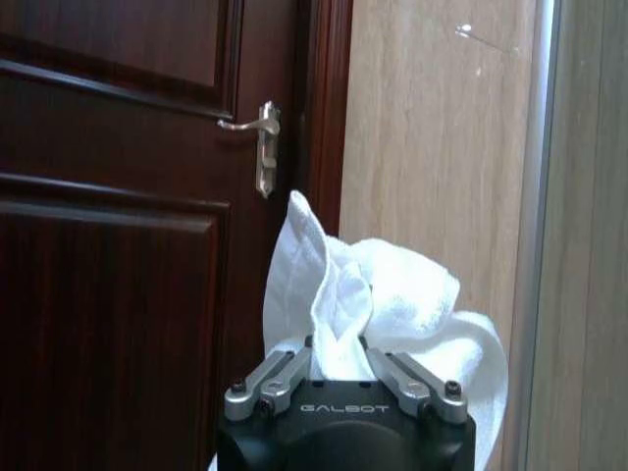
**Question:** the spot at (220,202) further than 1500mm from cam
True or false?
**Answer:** false

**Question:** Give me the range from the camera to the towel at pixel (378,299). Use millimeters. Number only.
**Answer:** 207

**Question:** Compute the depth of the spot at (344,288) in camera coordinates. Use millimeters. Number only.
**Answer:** 196

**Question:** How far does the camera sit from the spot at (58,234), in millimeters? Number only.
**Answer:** 543

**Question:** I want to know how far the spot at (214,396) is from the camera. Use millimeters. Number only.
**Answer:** 643

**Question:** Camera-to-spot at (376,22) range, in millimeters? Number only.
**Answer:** 639

